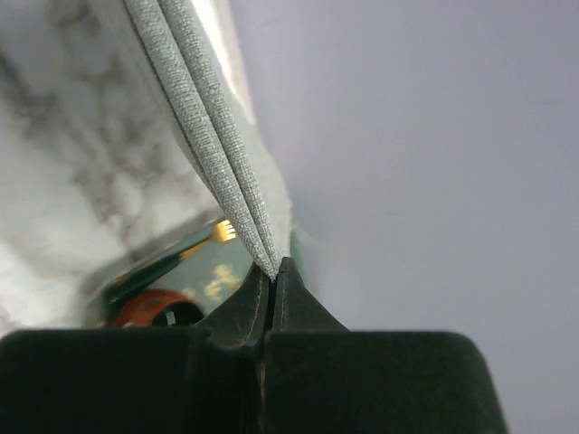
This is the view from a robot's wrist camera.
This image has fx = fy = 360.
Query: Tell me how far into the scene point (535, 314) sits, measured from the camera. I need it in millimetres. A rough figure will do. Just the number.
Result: 363
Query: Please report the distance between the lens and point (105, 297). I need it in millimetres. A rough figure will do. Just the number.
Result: 304
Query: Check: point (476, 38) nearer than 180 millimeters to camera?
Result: No.
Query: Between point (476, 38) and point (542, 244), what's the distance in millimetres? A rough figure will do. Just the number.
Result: 197
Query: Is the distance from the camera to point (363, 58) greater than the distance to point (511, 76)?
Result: Yes.
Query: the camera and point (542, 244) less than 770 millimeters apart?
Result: Yes.
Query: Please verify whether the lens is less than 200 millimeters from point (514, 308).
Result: No.
